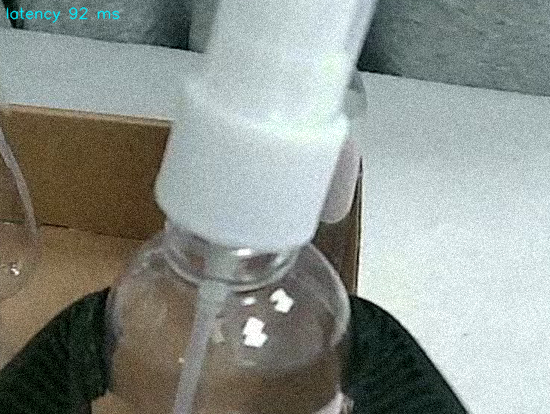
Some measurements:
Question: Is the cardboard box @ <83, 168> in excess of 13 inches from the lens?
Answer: No

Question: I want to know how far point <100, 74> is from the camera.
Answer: 14.2 inches

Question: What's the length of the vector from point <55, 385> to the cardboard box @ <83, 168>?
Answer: 5.4 inches

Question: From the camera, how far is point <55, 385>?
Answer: 4.3 inches

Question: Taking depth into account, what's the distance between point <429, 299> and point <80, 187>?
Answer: 5.3 inches

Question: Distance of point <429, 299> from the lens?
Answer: 9.7 inches

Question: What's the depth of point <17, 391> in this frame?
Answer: 4.2 inches

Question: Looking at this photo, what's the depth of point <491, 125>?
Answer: 13.4 inches

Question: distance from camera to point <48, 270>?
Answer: 9.3 inches

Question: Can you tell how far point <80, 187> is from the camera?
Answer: 9.5 inches

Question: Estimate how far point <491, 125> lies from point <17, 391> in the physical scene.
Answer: 11.2 inches

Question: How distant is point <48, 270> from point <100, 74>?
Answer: 6.1 inches

